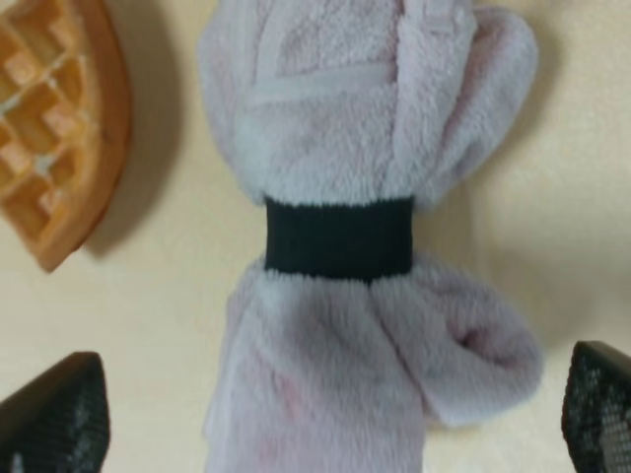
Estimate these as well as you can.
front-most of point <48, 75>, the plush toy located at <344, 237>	plush toy located at <344, 237>
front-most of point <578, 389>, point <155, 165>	point <578, 389>
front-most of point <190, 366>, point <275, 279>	point <275, 279>
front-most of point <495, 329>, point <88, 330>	point <495, 329>
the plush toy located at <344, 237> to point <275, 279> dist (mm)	25
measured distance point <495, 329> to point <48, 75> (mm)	173
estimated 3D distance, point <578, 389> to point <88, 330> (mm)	201
